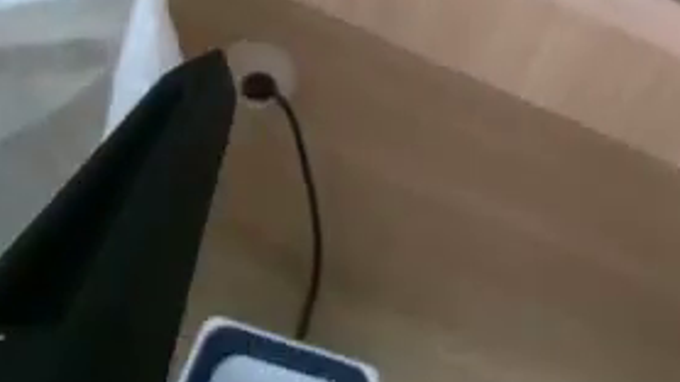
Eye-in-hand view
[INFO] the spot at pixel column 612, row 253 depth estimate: 56.1 cm.
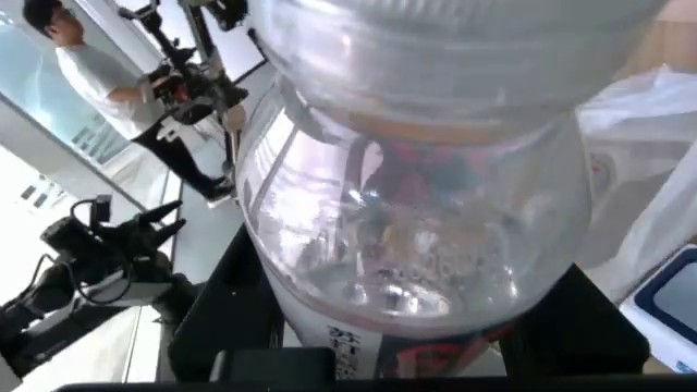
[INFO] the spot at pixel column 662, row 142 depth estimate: 40.8 cm.
